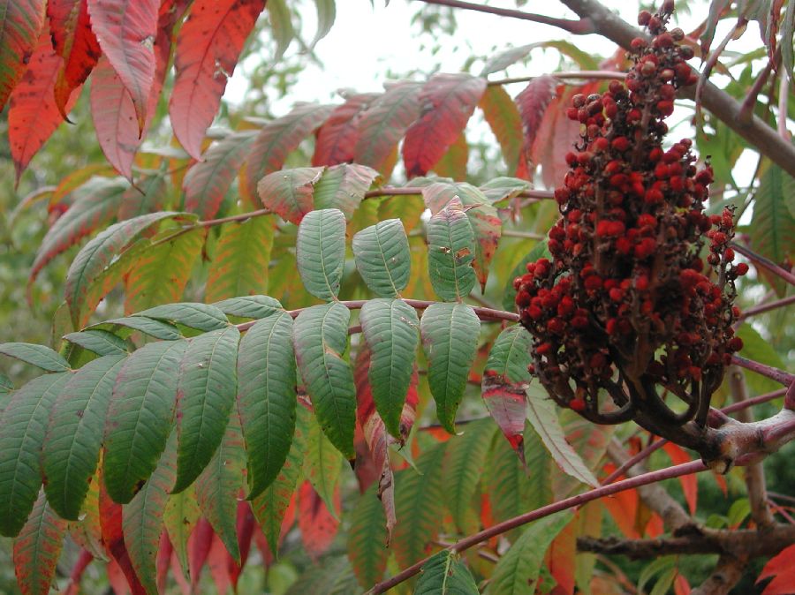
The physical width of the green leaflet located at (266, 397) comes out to 24 millimetres.
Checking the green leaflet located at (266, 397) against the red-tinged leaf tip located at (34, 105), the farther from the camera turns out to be the red-tinged leaf tip.
